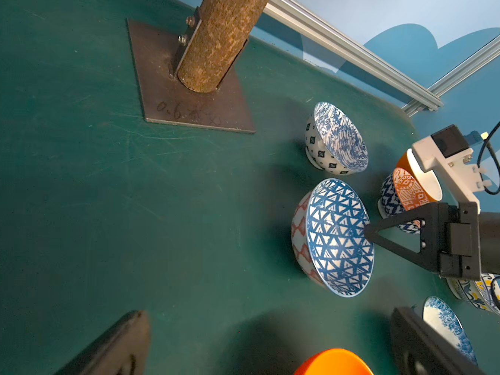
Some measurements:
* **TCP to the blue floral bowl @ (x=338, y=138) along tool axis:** 0.328 m
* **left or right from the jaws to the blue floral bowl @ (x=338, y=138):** Right
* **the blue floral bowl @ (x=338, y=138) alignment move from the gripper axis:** Right: 0.112 m, down: 0.060 m
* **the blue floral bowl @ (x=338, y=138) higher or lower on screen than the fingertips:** Higher
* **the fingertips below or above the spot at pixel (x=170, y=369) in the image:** Above
